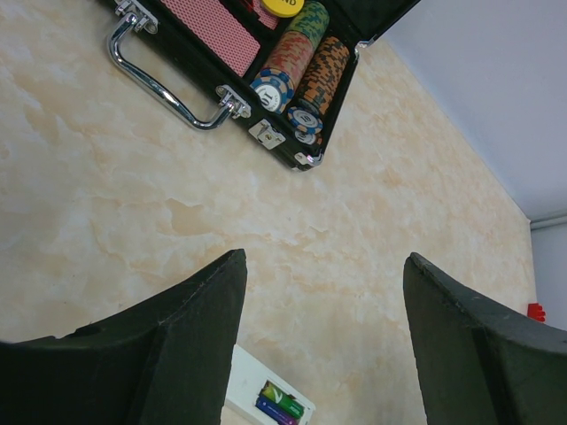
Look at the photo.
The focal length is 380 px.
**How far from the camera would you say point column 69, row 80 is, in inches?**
Depth: 11.2 in.

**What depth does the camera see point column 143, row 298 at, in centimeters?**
27.7 cm or so.

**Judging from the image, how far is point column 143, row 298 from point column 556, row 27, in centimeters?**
68.7 cm

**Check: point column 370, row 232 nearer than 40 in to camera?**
yep

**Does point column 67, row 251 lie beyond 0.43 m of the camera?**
nope

